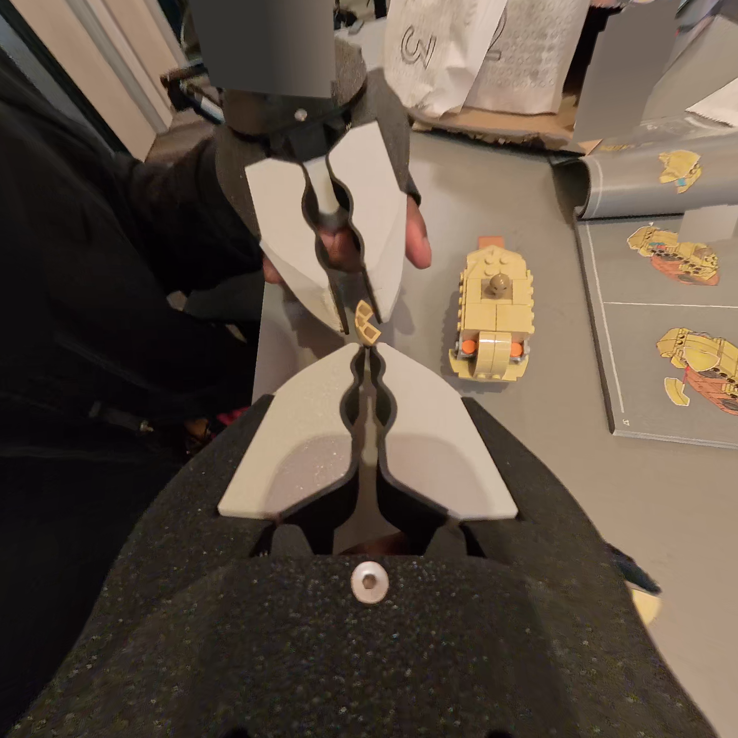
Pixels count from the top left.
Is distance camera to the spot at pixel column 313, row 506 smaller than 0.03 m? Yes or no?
no
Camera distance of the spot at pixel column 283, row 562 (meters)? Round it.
0.05 m
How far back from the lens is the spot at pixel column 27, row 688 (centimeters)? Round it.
11 cm
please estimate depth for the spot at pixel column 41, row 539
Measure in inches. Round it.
5 in
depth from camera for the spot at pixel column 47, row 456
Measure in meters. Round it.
0.14 m
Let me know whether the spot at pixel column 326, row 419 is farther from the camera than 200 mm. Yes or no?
no
